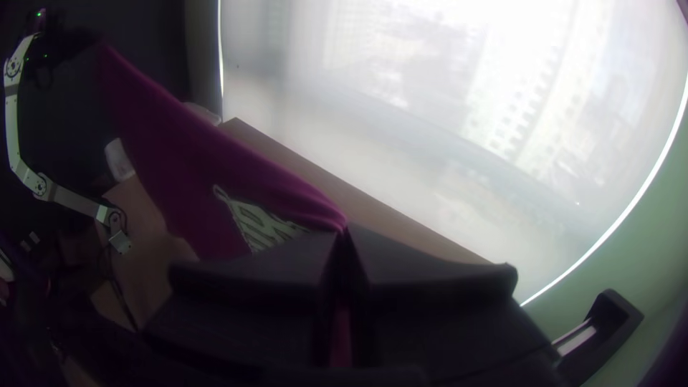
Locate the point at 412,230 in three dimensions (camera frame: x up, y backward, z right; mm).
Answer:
(-192, -680, 196)

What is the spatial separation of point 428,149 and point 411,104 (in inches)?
5.84

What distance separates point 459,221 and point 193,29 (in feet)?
5.776

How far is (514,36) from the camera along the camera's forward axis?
43.3cm

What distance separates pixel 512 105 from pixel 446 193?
0.362 m

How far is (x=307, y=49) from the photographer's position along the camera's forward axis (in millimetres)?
811

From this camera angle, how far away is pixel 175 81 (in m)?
1.324

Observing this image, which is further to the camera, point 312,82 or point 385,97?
point 312,82

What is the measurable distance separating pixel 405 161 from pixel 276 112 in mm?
616

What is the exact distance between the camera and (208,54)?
3.871 ft

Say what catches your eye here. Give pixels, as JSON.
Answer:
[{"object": "shirt", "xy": [194, 158]}]

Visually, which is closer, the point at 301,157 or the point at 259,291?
the point at 259,291

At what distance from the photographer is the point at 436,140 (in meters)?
0.703

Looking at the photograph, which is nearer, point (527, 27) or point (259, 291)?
point (259, 291)

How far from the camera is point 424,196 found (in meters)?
0.821

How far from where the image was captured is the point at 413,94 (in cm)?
68.0

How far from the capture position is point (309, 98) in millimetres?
916

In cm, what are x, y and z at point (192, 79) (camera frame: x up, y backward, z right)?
(60.7, -143.8, -108.6)
